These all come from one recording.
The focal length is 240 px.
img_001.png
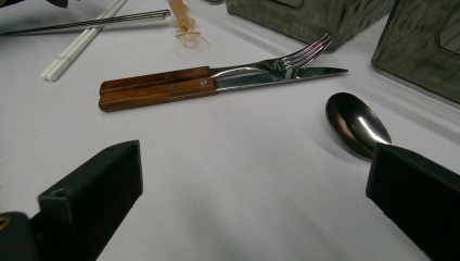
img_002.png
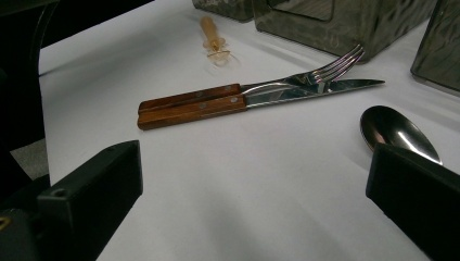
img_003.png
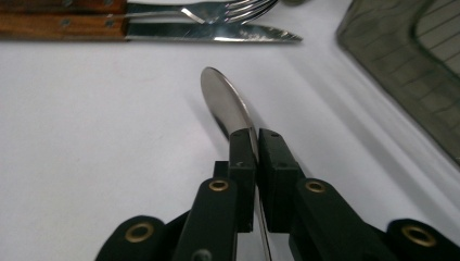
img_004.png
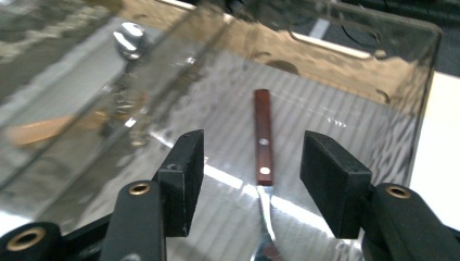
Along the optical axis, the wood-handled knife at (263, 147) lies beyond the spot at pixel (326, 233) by 0.033m.
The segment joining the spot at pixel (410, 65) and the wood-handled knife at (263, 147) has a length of 0.147m.
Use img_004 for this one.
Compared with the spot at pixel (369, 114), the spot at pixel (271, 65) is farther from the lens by 0.044m.
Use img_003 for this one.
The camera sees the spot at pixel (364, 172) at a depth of 0.111m.
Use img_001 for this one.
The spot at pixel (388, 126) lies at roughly 0.155m from the camera.
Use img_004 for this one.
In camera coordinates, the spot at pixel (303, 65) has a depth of 0.259m.
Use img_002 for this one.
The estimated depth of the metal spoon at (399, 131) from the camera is 0.133m.
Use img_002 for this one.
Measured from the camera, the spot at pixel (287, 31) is 0.255m away.
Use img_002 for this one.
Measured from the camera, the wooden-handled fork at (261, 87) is 0.205m away.
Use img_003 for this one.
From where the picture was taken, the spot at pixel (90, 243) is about 0.103m away.
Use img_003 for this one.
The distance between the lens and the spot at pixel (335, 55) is 0.141m.
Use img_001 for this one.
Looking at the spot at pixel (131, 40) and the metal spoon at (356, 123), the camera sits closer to the metal spoon at (356, 123).
